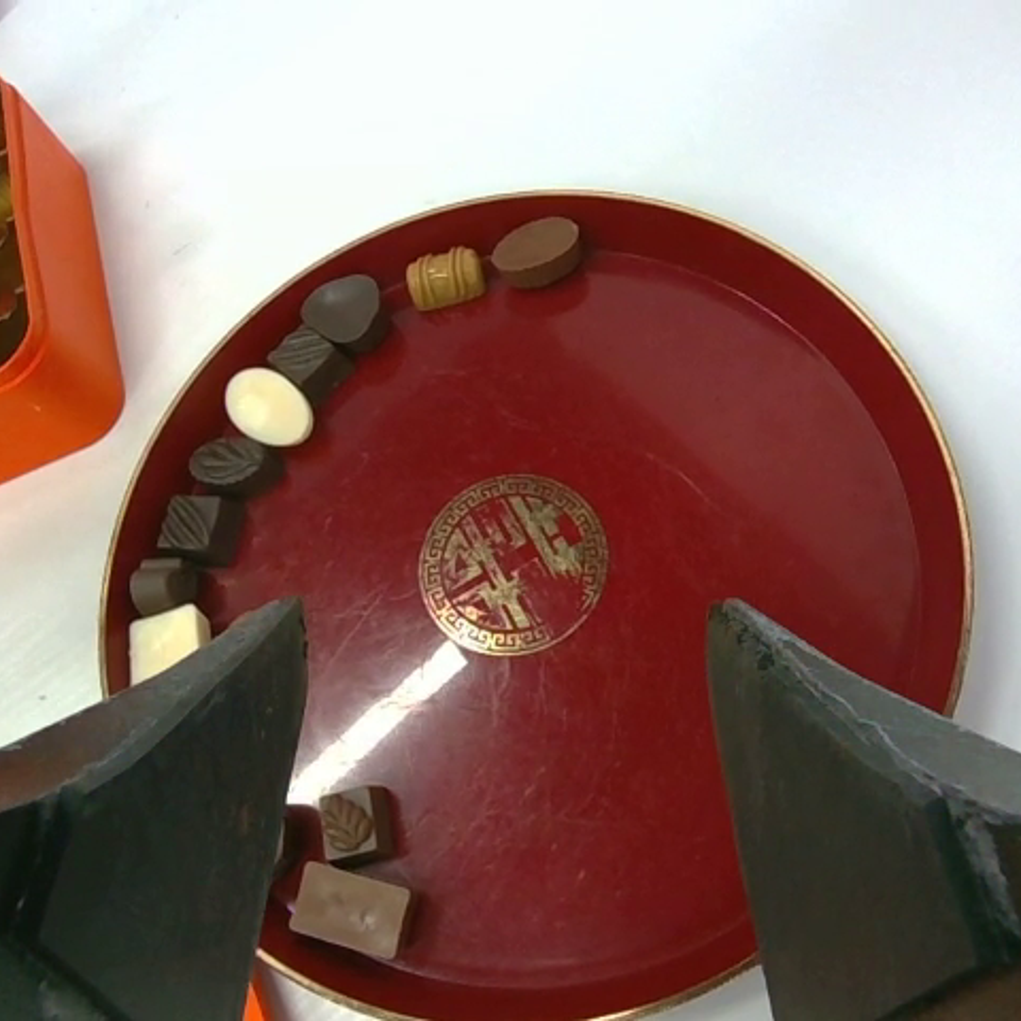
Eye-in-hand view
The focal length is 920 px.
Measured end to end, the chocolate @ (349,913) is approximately 1.4 inches.
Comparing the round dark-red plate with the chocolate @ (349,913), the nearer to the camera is the chocolate.
